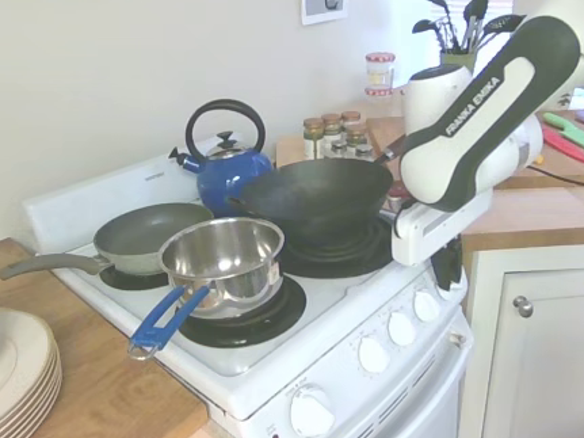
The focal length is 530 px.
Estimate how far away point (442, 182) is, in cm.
57.2
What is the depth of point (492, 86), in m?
0.496
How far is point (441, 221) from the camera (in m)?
0.750
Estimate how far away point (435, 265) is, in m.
0.811
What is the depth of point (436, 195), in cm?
58.5
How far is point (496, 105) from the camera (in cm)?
50.0
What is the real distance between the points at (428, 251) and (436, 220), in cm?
4.5
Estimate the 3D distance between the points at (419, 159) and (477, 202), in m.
0.261
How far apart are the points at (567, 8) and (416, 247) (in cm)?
37.0
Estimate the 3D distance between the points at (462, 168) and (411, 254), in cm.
20.4
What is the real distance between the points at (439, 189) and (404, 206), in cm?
13.4
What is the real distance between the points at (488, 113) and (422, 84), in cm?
16.8
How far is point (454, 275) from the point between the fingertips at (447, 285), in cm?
2.5
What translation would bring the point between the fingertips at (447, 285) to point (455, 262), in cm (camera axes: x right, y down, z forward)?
0.5, -4.0, -2.3
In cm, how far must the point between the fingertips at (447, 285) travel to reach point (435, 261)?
5.9
